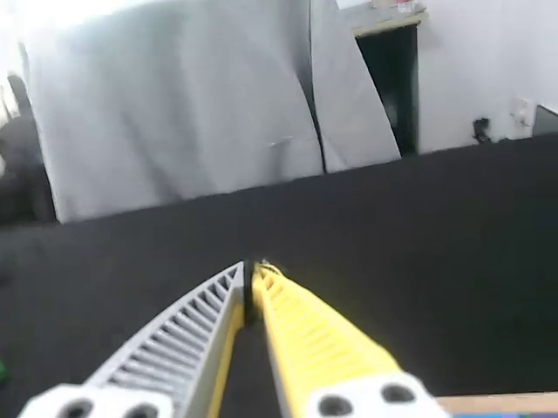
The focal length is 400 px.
more remote of the spot at 276,217 and the spot at 134,198 - The spot at 134,198.
the spot at 406,200 depth estimate - 0.37 metres.
the spot at 476,293 camera range - 0.26 metres.
the spot at 260,110 distance from viewpoint - 0.63 metres.
